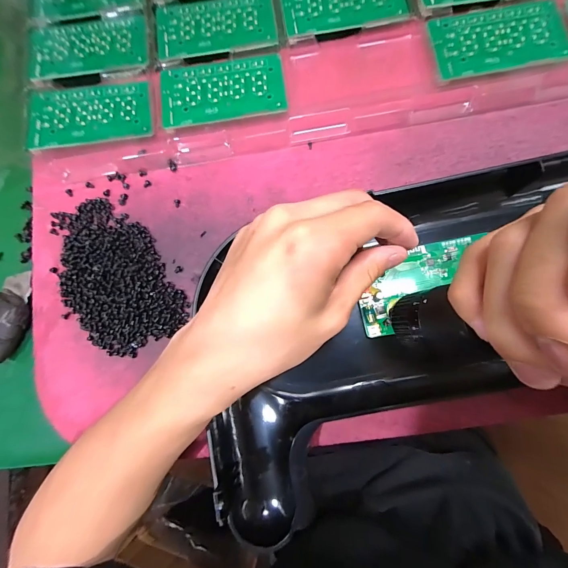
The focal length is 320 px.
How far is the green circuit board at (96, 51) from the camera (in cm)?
28.7
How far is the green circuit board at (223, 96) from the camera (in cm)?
27.3
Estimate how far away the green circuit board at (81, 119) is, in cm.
27.6
